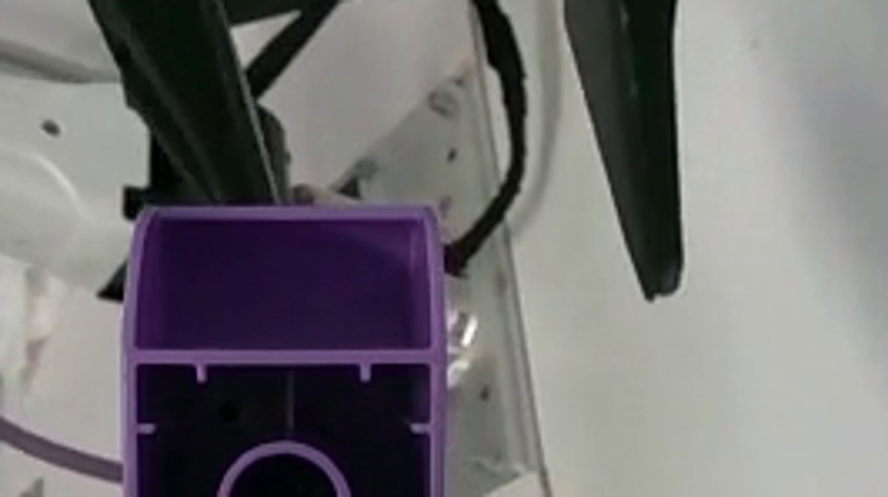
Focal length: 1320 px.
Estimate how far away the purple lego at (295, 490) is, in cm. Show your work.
True size ≈ 3.1 cm
Opposite edges: (128, 490), (442, 490)
Size in pixels = 442 − 128 = 314 px
Depth = focal length × true size / size in pixels = 1320 × 3.1 / 314 = 13.0 cm
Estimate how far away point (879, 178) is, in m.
0.407
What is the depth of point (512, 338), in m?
0.539
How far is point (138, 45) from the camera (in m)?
0.209
